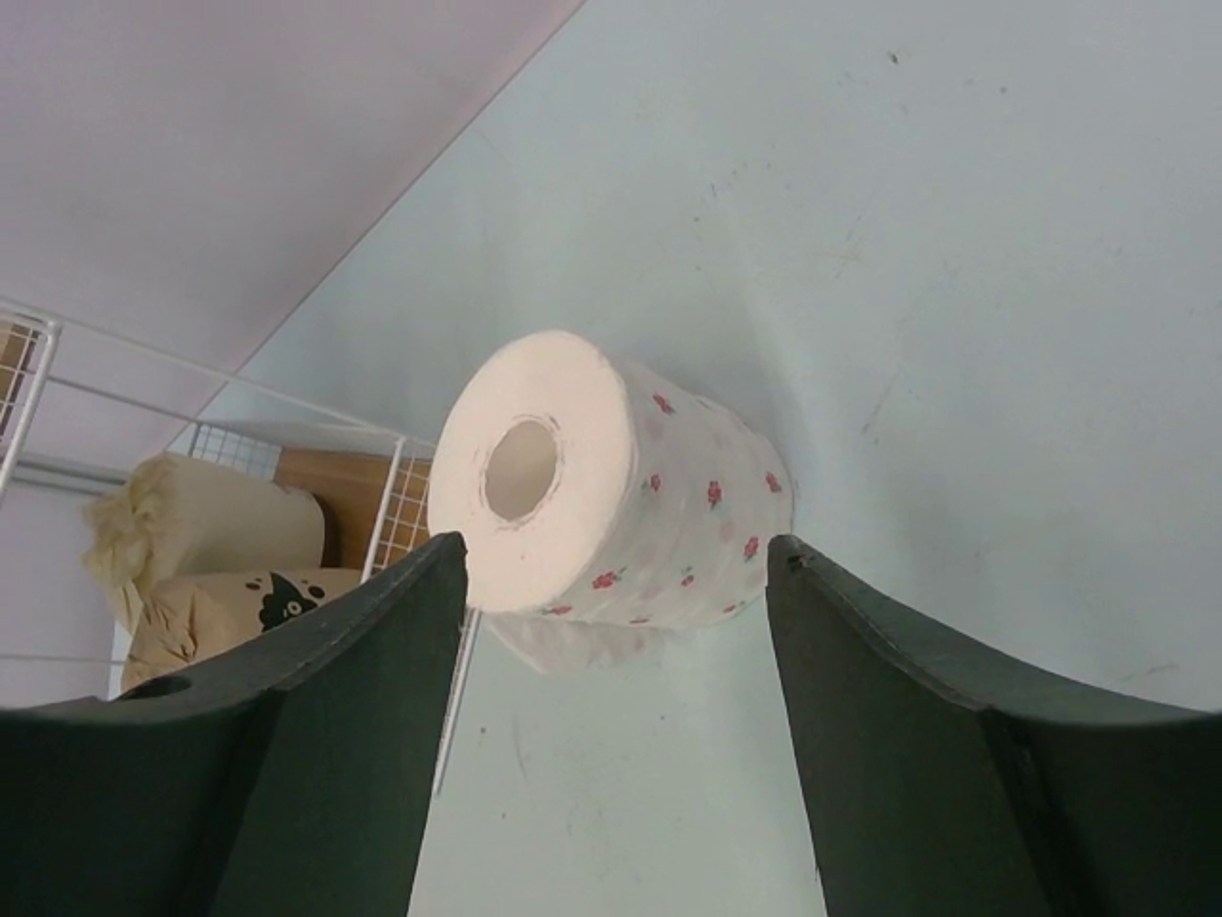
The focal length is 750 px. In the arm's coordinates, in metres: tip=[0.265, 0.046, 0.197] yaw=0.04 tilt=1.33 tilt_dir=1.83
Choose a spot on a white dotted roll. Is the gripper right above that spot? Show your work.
White dotted roll: at (611, 488)
Going straight down, the gripper lands at: (928, 635)
Error right in the image ≈ -0.054 m
Error up in the image ≈ 0.040 m
Image right, in the arm's axes = (cos(yaw), sin(yaw)) = (cos(0.04), sin(0.04)) = (0.999, 0.040)
Image up, in the arm's axes = (-sin(yaw), cos(yaw)) = (-0.040, 0.999)
Move = error right * image right + error up * image up = -0.054 * (0.999, 0.040) + 0.040 * (-0.040, 0.999) = (-0.056, 0.038) m
Target = tip + move = (0.265, 0.046) + (-0.056, 0.038) = (0.209, 0.084) m
Length of the move = sqrt((-0.056)^2 + 0.038^2) = 0.068 m
Lined up (within 0.02 m)? 0.068 >= 0.02, so no
